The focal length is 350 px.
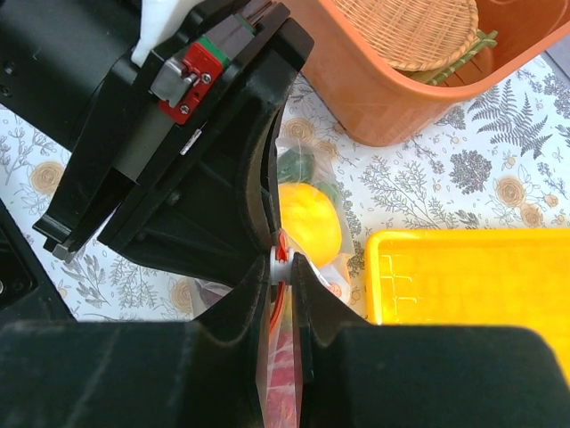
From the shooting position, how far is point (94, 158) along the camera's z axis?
0.10 meters

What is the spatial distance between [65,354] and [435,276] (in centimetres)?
44.4

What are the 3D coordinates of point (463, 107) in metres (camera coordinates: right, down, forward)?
(0.244, -0.151, 0.474)

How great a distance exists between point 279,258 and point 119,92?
0.274 feet

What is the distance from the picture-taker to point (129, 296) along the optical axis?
0.39 metres

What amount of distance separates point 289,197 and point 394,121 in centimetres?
16.2

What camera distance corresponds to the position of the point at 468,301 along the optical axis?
1.380 ft

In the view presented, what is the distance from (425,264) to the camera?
424 millimetres

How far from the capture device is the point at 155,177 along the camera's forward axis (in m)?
0.10

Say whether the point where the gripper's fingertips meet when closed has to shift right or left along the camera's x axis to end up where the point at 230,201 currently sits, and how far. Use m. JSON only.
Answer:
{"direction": "left", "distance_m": 0.019}

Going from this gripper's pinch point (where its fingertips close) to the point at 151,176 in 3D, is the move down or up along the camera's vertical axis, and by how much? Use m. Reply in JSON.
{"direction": "up", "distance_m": 0.031}

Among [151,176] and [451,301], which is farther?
[451,301]

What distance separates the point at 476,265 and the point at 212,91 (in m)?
0.44

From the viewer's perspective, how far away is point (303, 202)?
0.865 feet

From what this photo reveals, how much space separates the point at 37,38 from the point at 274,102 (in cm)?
6.5

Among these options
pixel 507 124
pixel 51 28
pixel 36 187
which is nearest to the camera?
pixel 51 28

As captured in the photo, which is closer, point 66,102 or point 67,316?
point 66,102

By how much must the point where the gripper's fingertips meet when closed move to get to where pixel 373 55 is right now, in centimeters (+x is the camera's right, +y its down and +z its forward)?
(7.4, -15.2, 13.7)

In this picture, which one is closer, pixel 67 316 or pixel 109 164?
pixel 109 164

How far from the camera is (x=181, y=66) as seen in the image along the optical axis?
76mm

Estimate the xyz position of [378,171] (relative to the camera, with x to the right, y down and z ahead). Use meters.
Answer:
(0.118, -0.059, 0.445)

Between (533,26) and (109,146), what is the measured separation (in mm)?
495

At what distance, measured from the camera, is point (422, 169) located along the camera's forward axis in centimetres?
45.0

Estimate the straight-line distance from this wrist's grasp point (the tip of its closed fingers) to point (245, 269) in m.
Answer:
0.02

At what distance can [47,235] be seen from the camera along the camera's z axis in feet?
0.37

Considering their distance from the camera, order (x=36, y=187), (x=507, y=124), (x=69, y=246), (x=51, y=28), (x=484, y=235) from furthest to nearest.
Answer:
(x=507, y=124), (x=36, y=187), (x=484, y=235), (x=69, y=246), (x=51, y=28)

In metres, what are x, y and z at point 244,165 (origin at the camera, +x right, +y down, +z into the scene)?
(-0.012, -0.016, 0.104)
